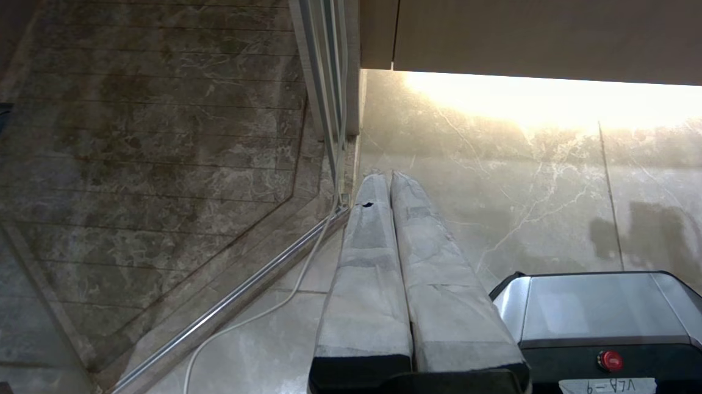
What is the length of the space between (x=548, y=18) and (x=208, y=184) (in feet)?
2.034

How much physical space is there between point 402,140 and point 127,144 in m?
0.549

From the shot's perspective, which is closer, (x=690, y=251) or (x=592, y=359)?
(x=592, y=359)

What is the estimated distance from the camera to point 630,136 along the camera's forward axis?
0.815 meters

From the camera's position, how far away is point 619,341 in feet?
1.504

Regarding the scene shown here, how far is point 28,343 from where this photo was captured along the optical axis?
2.103 feet

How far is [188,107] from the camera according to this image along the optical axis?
2.673 ft

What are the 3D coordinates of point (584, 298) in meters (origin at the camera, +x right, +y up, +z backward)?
(0.284, -0.123, -0.478)

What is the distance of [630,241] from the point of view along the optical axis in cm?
71.6

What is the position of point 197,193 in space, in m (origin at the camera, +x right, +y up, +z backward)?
(-0.288, 0.008, -0.741)

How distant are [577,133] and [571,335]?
52.3 cm

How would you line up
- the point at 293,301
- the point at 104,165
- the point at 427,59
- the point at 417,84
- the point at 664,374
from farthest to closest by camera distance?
the point at 417,84 → the point at 104,165 → the point at 293,301 → the point at 427,59 → the point at 664,374

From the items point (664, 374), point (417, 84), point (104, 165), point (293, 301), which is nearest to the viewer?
point (664, 374)

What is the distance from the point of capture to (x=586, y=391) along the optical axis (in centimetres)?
47.4

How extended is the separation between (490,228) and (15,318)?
841 mm

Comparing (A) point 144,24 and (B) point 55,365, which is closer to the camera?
(B) point 55,365

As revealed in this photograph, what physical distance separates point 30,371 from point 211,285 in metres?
0.303

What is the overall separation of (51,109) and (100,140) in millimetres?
137

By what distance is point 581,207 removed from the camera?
75.7cm

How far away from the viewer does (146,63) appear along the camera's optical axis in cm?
85.5

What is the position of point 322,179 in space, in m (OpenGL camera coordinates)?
(-0.057, 0.034, -0.761)

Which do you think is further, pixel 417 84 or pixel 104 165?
pixel 417 84

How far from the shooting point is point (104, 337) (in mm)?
642
